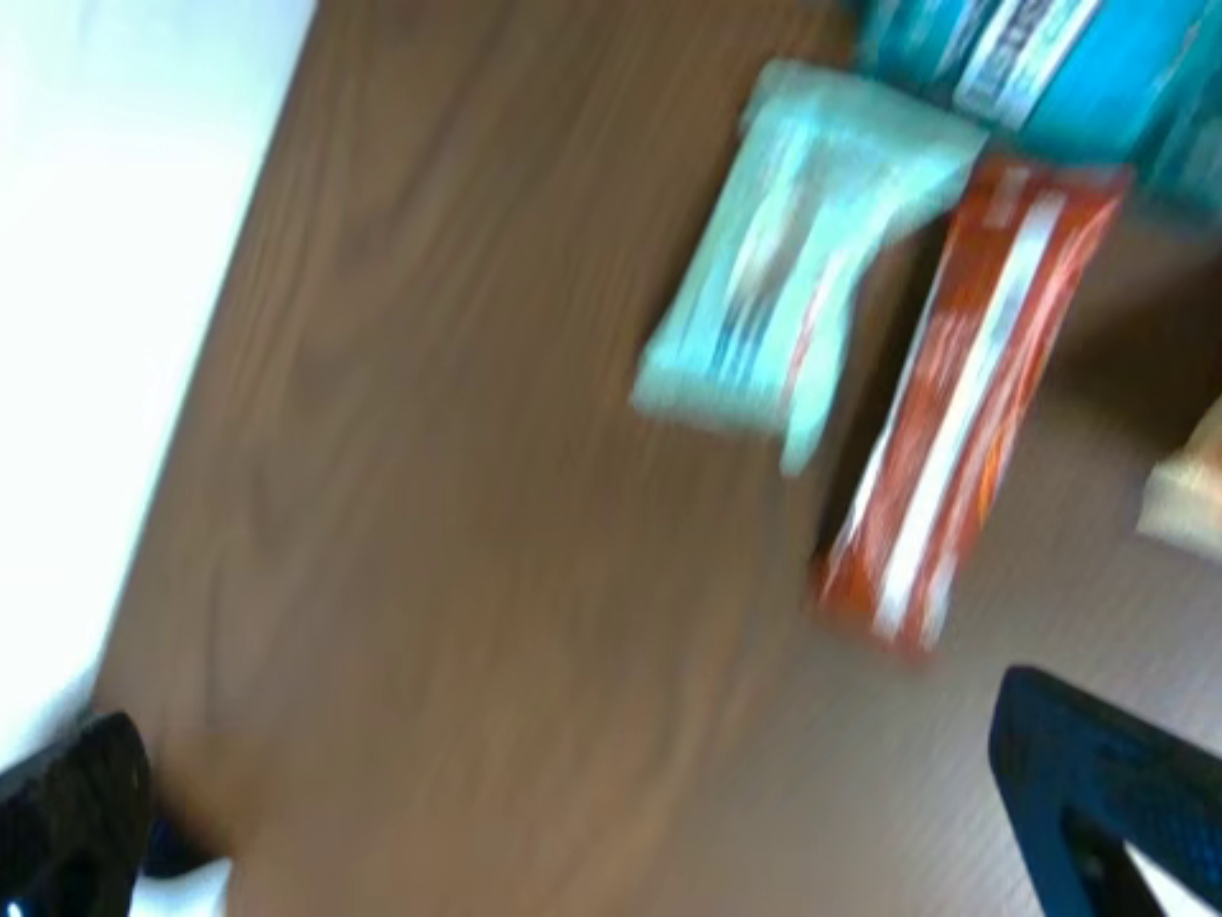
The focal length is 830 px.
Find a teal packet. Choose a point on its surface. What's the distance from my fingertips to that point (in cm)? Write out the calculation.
Where the fingertips would meet: at (543, 758), depth: about 9.5 cm
Teal packet: at (854, 156), depth: about 29.7 cm
Ahead = object depth - fingertip depth = 29.7 - 9.5 = 20.2 cm
Right of the fingertips: about 11.2 cm
Down from the fingertips: about -14.2 cm
Total distance = sqrt(ahead^2 + right^2 + down^2) = sqrt(20.2^2 + 11.2^2 + (-14.2)^2) = 27.1 cm
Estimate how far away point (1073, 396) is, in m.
0.29
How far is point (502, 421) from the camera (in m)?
0.39
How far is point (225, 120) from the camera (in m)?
0.39
